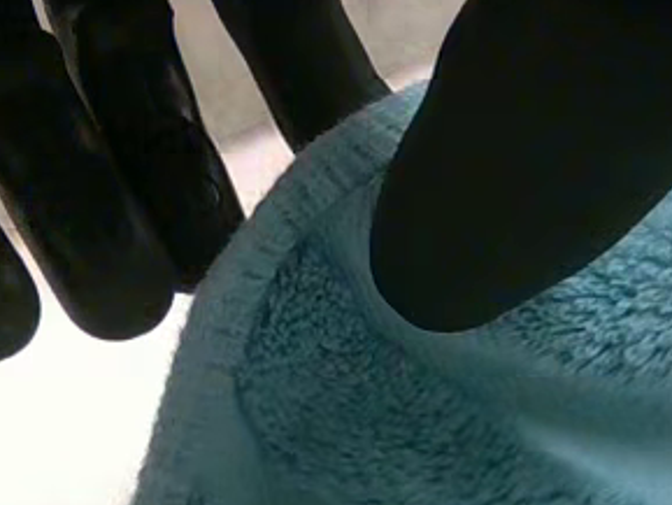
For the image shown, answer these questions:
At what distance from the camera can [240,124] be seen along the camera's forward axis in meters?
0.707

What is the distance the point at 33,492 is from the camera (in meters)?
0.294

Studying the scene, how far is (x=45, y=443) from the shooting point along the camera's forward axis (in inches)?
12.78

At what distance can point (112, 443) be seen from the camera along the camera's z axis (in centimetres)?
31.2
